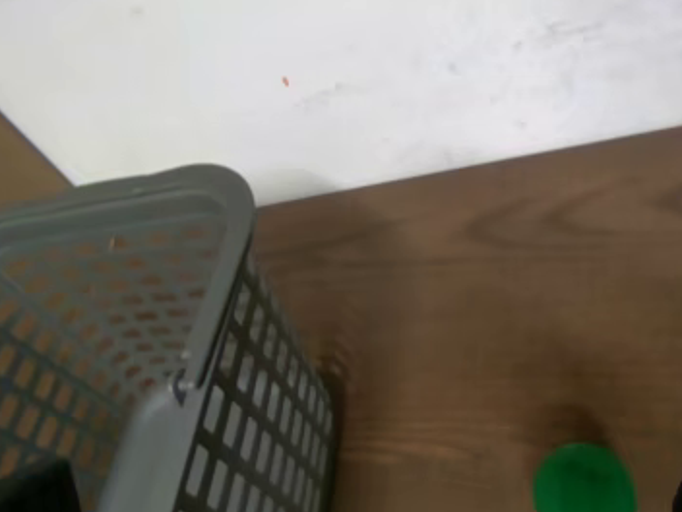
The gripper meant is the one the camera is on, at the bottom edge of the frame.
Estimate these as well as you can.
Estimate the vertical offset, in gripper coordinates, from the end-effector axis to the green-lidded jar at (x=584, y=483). 23.8 cm down
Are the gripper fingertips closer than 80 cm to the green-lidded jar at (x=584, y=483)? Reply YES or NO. YES
